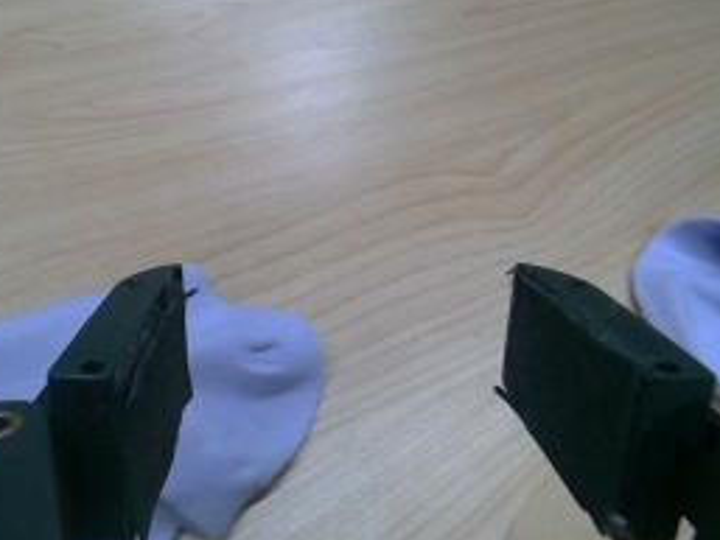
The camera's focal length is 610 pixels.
Operator: distance camera pixel (189, 505)
Robot: Pixel (189, 505) sits about 0.151 m away.
Operator: Which is nearest the camera out of pixel (553, 510) and pixel (107, 216)?
Robot: Should be pixel (553, 510).
Operator: How much more remote from the camera is pixel (497, 46) than pixel (432, 186)?
Robot: 0.071 m more distance.
Operator: Give me the depth of pixel (533, 18).
Robot: It's roughly 0.346 m from the lens.
Operator: Tell me the distance from the viewpoint to pixel (704, 281).
Robot: 0.231 m or so.
Operator: If you stretched a string from pixel (189, 505) straight to pixel (533, 18), how long would it be?
Robot: approx 0.310 m
Operator: Between pixel (432, 186) and pixel (107, 216), how far is it?
Robot: About 0.128 m apart.
